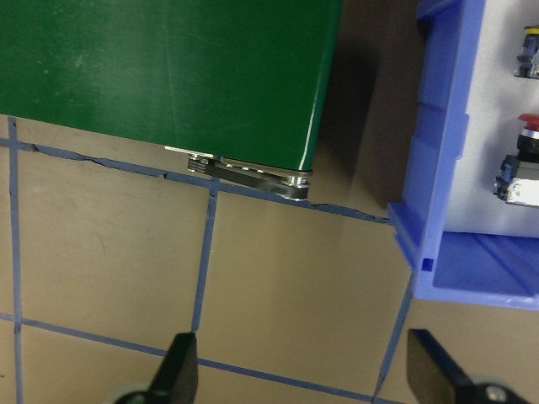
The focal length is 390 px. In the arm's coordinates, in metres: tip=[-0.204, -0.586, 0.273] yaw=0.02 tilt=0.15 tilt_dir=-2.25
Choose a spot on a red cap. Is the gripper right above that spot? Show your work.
Red cap: at (526, 118)
Spot straight below the gripper: (307, 198)
Error right in the picture ≈ 0.191 m
Error up in the picture ≈ 0.082 m
Picture right, in the arm's axes = (cos(yaw), sin(yaw)) = (cos(0.02), sin(0.02)) = (1.000, 0.020)
Picture up, in the arm's axes = (-sin(yaw), cos(yaw)) = (-0.020, 1.000)
Move = error right × picture right + error up × picture up = 0.191 × (1.000, 0.020) + 0.082 × (-0.020, 1.000) = (0.189, 0.086) m
Target = tip + move = (-0.204, -0.586) + (0.189, 0.086) = (-0.015, -0.500) m
Distance to move = √(0.189² + 0.086²) = 0.208 m
Lined up (within 0.02 m)? 0.208 ≥ 0.02, so no
